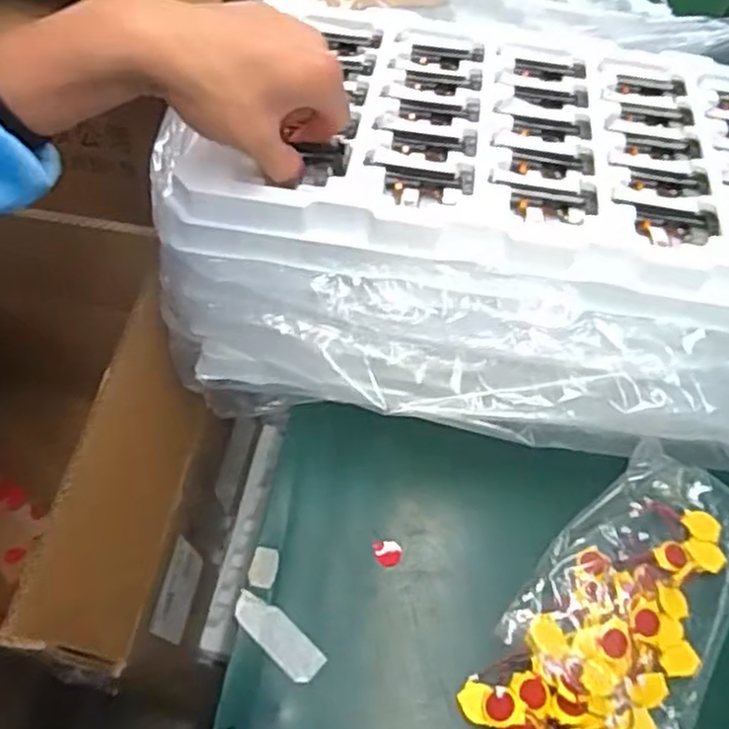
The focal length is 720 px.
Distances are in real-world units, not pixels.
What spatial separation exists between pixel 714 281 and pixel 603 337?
0.072 m

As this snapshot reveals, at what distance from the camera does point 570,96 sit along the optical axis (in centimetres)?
49.8

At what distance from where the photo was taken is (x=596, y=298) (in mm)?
413

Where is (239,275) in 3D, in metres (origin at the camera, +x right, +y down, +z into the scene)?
(-0.074, -0.054, 0.438)

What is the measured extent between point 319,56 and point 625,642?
36.8cm

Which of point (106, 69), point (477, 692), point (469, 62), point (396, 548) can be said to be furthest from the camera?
point (469, 62)

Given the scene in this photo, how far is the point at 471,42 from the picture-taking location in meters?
0.526

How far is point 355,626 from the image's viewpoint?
0.431 m

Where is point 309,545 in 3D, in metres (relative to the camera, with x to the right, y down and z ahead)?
(-0.032, 0.111, 0.460)

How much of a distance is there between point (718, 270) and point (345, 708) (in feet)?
1.047

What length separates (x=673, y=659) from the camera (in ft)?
1.379

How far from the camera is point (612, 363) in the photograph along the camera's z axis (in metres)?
0.438

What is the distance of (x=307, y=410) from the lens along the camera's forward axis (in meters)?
0.510

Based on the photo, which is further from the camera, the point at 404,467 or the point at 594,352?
the point at 404,467

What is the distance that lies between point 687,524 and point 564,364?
0.482 ft

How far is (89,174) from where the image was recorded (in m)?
0.727

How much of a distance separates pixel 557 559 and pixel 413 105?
314 millimetres

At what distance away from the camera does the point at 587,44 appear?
1.733ft

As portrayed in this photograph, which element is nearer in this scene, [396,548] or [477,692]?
[477,692]

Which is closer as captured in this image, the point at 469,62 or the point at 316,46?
the point at 316,46

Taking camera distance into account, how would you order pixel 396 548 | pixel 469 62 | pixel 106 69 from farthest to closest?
1. pixel 469 62
2. pixel 396 548
3. pixel 106 69

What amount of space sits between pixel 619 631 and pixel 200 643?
488mm

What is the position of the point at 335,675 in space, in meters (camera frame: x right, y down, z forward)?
(-0.014, 0.171, 0.414)
